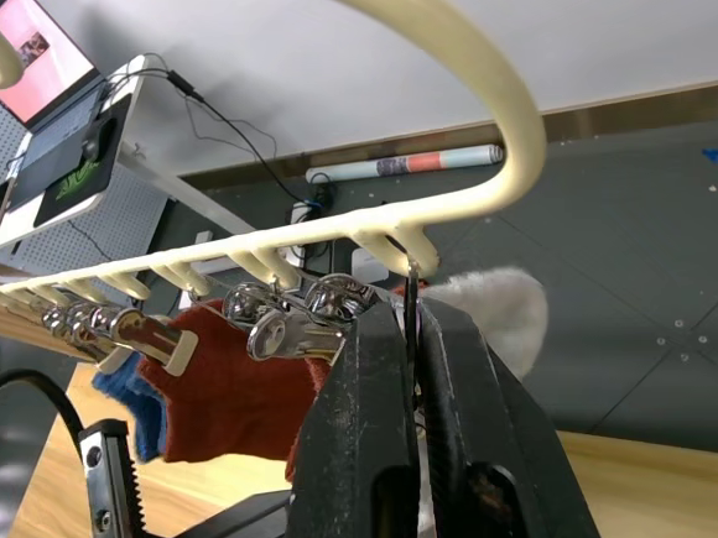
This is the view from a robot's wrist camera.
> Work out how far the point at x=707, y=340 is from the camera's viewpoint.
32.8 inches
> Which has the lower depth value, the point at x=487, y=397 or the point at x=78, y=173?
The point at x=487, y=397
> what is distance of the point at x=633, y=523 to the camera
10.7 inches
